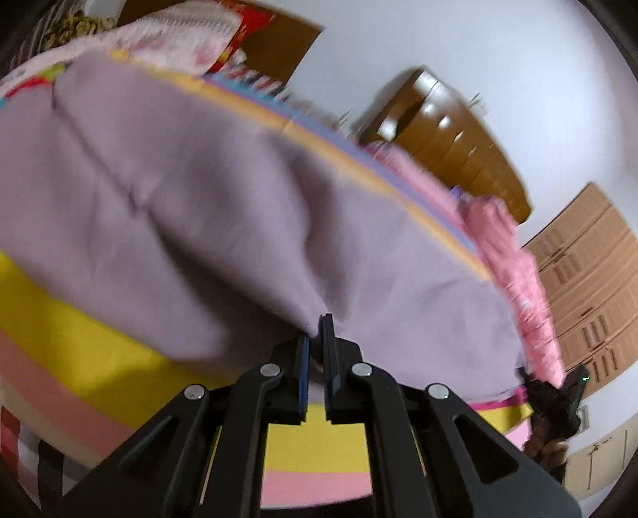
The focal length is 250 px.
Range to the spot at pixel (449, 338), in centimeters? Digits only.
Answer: 22.1
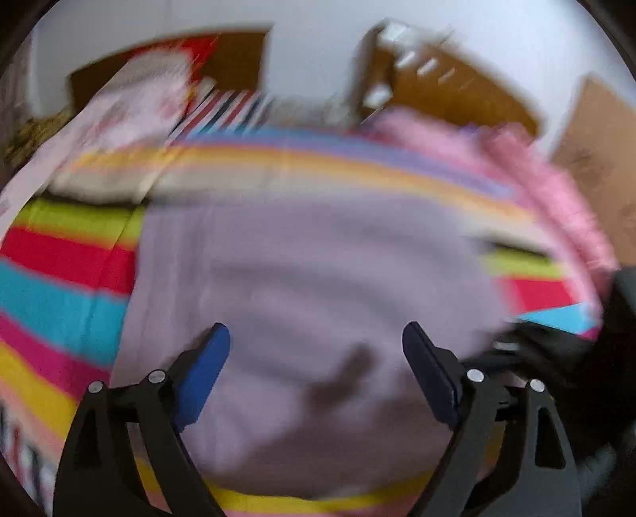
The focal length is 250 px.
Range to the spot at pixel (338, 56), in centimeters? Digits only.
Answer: 102.9
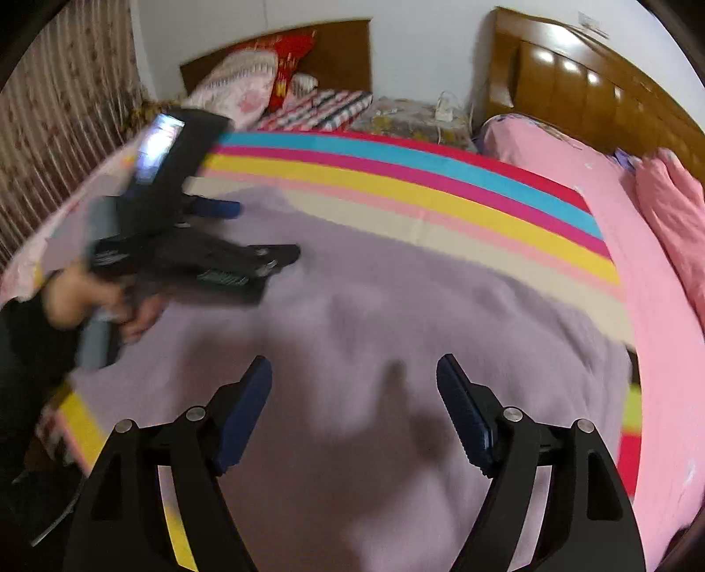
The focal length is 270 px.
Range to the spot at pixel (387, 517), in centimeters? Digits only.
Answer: 11.1
